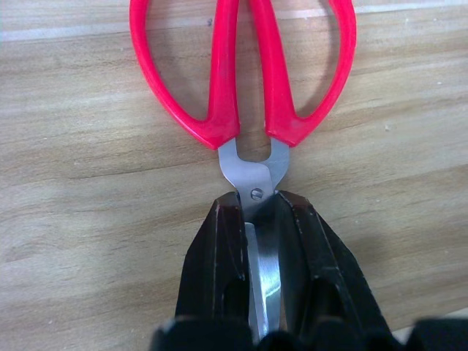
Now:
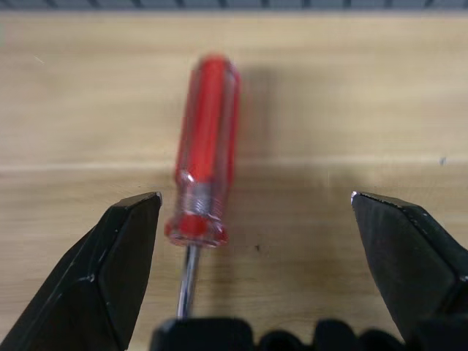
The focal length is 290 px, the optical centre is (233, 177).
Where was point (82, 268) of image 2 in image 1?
on the gripper
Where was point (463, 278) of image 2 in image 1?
on the gripper
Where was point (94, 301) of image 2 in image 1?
on the gripper
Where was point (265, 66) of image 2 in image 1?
out of view
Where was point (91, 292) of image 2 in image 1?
on the gripper
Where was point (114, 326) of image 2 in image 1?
on the gripper
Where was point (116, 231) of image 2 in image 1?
on the gripper
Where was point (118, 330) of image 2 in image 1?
on the gripper
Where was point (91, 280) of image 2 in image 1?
on the gripper
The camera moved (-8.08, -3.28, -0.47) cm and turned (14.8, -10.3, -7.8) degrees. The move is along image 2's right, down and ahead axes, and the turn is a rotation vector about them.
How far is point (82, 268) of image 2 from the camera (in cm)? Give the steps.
In image 1: it moves with the camera, so can't triangulate
Depth ≈ 6.2 cm
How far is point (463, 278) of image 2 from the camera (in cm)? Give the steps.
In image 1: it moves with the camera, so can't triangulate
Depth ≈ 5.9 cm
